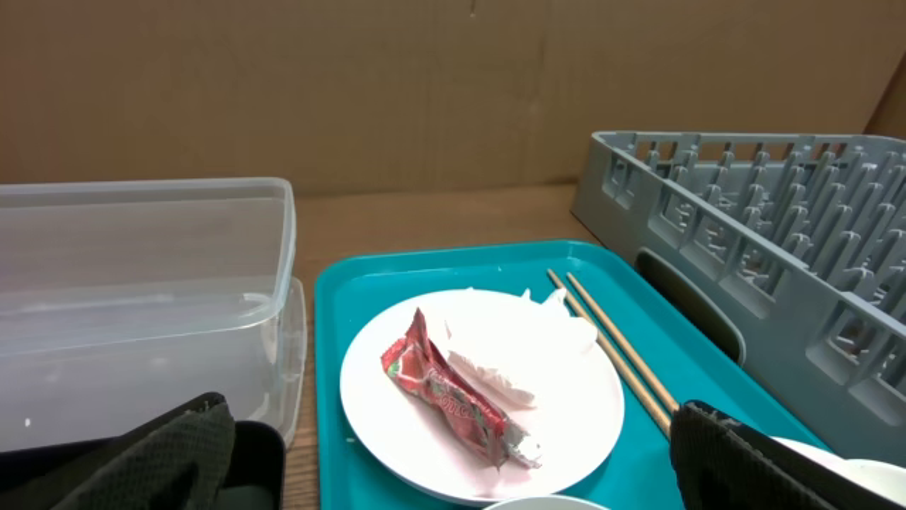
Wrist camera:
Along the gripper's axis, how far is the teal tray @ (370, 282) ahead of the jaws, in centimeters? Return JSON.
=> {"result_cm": 30.3}
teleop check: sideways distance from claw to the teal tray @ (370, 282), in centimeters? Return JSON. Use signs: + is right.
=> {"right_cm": -7.8}
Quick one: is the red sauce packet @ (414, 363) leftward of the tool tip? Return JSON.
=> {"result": true}
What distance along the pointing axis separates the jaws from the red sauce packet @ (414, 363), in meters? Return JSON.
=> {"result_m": 0.178}
